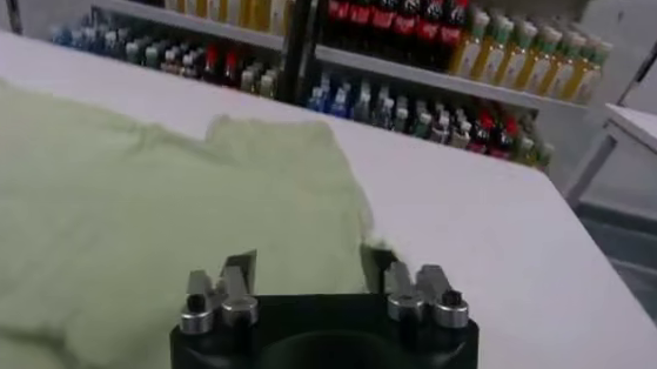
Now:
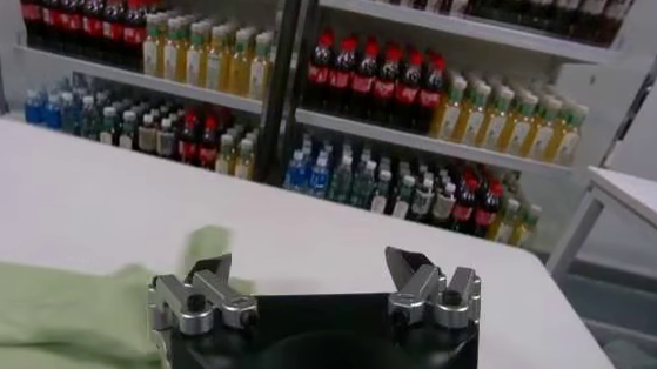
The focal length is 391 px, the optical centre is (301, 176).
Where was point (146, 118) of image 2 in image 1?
[168, 54]
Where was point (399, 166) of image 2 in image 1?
[415, 104]
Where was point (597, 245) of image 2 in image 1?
[605, 188]
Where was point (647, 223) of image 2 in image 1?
[656, 156]
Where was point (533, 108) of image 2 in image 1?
[555, 45]
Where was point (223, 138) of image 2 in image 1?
[244, 74]
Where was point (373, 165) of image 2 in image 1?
[390, 102]
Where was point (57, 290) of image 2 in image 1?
[131, 180]
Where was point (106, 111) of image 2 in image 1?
[128, 47]
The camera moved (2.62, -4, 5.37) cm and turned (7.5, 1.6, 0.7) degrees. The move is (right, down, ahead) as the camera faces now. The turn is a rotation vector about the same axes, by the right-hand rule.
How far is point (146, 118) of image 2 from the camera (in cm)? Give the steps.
Match in image 1: (168, 54)
Lens distortion: small
With the camera's turn undone = (168, 54) rotated by (-7.5, -1.6, -0.7) degrees = (159, 109)
Disparity in x = 159 - 146 = 13 px
Pixels from centre = 159 - 301 = -142 px
Depth = (focal length * move right - pixels from centre * move ahead) / disparity = (391 * 2.62 - (-142) * 5.37) / 13 = (1024.42 - (-762.54)) / 13 = 1786.96 / 13 = 137.5 cm
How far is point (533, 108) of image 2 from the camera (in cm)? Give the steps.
Match in image 1: (555, 45)
Lens distortion: small
With the camera's turn undone = (555, 45) rotated by (-7.5, -1.6, -0.7) degrees = (530, 99)
Disparity in y = 99 - 108 = -9 px, too small to triangulate
Estimated depth ≈ 116.7 cm
